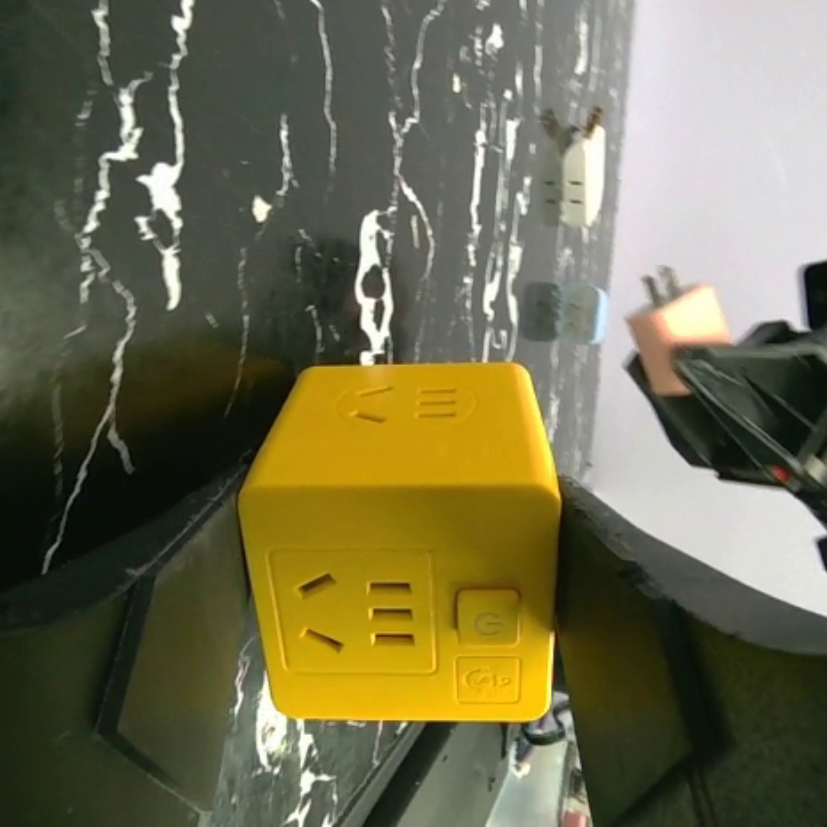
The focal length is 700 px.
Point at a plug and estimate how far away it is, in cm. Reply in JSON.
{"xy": [680, 315], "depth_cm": 33.3}
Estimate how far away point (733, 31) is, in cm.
68.8
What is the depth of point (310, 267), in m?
0.177
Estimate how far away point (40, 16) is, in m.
0.100
